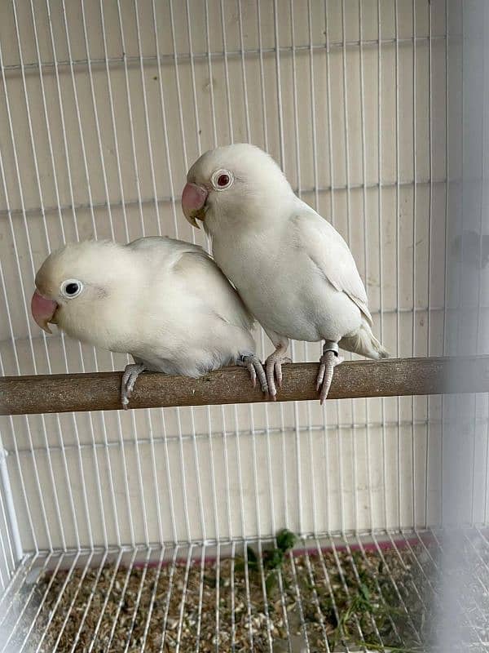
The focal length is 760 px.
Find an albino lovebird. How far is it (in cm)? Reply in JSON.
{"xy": [279, 258], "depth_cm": 36.0}
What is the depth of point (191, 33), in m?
0.449
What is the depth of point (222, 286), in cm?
37.8
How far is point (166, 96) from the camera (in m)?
0.460
